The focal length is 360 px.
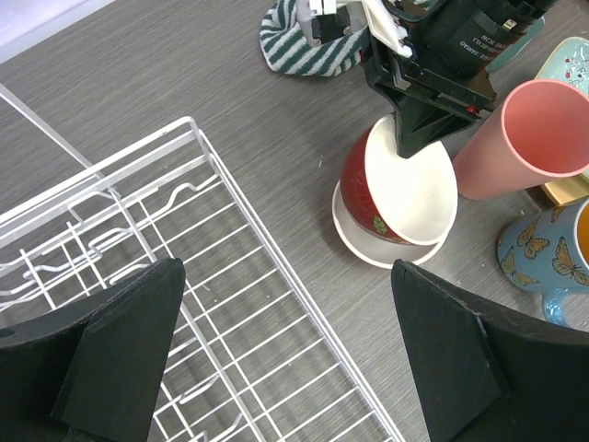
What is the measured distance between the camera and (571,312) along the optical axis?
1.282ft

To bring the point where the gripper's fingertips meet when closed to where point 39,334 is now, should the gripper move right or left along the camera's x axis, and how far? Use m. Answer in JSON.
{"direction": "left", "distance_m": 0.047}

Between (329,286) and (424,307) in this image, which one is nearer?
(424,307)

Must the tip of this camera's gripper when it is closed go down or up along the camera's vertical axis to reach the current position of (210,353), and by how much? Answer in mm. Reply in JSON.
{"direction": "down", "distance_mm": 101}

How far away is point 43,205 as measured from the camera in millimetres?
315

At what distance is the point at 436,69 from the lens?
234 millimetres

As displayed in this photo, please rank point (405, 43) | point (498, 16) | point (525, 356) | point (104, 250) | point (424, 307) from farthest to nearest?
point (104, 250)
point (405, 43)
point (498, 16)
point (424, 307)
point (525, 356)

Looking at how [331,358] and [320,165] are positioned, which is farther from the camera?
[320,165]

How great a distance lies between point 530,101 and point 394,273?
0.902 ft

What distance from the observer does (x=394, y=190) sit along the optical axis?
34.8cm

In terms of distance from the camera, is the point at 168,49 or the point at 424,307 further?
the point at 168,49

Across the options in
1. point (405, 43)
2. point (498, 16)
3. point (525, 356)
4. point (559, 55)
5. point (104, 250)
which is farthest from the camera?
point (559, 55)

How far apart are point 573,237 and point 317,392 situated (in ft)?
0.89

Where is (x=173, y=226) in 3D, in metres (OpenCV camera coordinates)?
(-0.134, 0.003, 0.396)

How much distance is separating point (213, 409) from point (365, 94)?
15.32 inches

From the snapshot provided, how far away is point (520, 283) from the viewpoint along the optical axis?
37.8 cm

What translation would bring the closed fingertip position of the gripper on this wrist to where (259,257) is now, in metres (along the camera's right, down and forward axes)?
(-0.036, 0.019, 0.244)

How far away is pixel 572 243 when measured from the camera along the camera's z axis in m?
0.29

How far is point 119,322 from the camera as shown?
0.305 ft

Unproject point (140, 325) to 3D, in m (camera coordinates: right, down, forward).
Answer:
(-0.046, 0.030, 0.106)

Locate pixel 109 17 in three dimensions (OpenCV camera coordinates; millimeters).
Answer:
(-233, -259, 449)

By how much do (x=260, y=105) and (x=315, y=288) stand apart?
0.733 feet

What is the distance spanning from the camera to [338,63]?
410 mm

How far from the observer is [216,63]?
0.44 metres

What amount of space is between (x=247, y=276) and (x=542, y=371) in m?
0.34

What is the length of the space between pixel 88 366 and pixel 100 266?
34.6 centimetres

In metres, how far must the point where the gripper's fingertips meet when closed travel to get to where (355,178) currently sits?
0.16
